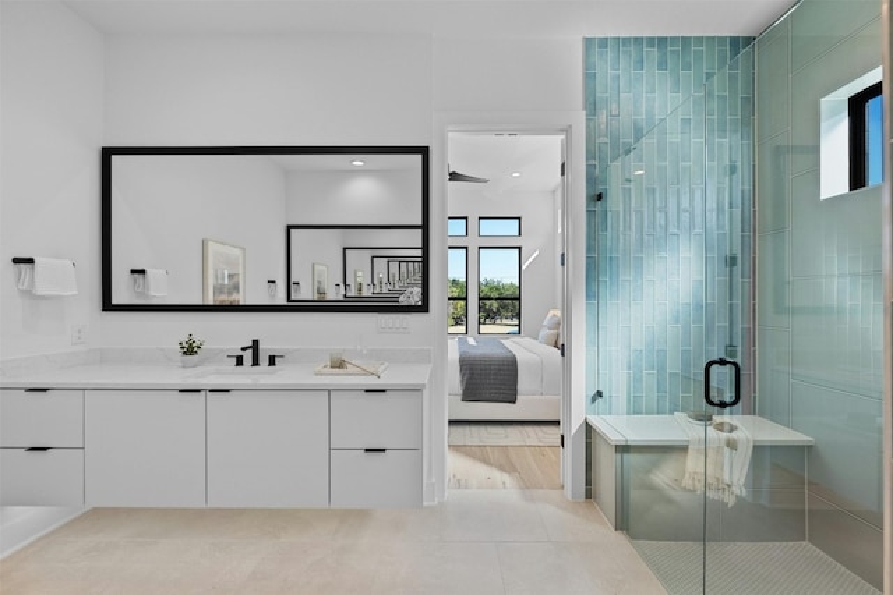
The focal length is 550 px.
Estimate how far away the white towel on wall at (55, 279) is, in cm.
260.0
